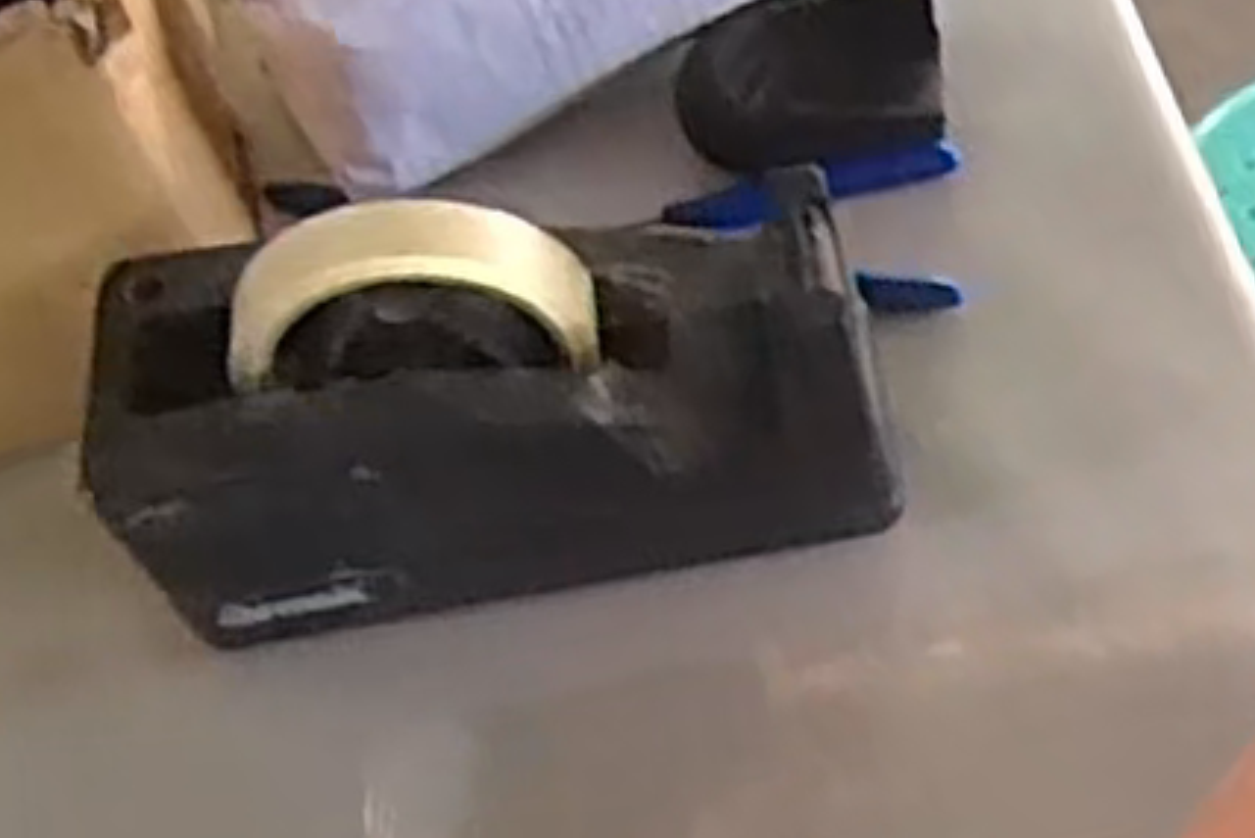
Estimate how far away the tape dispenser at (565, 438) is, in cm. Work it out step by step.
Edge pixels: (81, 465), (871, 323)
Physical size: about 21.8 cm
Size in pixels = sqrt((871 - 81)^2 + (465 - 323)^2) = 803 px
Focal length: about 1920 px
Distance from the camera = focal length * physical size / size in pixels = 1920 * 21.8 / 803 = 52.1 cm
